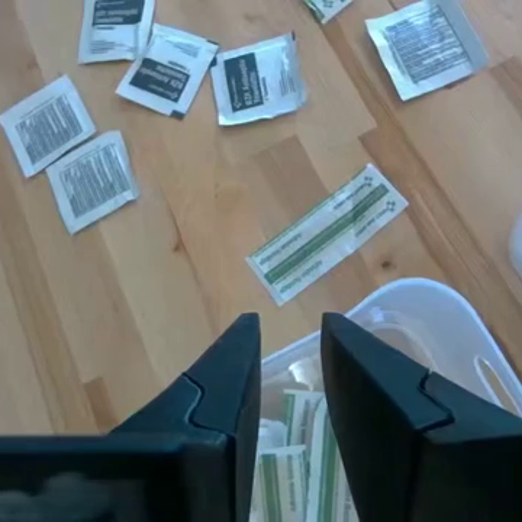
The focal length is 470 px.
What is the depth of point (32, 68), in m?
0.326
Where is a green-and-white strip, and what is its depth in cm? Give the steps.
Position in the image: (331, 232)
Edge pixels: (263, 283), (391, 185)
Apparent size = sqrt((391 - 263)^2 + (283 - 185)^2) = 161 px
Physical size: about 9.0 cm
Depth = focal length * physical size / apparent size = 470 * 9.0 / 161 = 26.3 cm
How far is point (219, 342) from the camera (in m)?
0.089
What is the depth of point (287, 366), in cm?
25.4
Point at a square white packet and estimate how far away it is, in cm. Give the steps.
Position in the image: (160, 84)
Edge pixels: (149, 106), (186, 32)
Apparent size = sqrt((186 - 149)^2 + (106 - 32)^2) = 83 px
Physical size: about 5.5 cm
Depth = focal length * physical size / apparent size = 470 * 5.5 / 83 = 31.1 cm
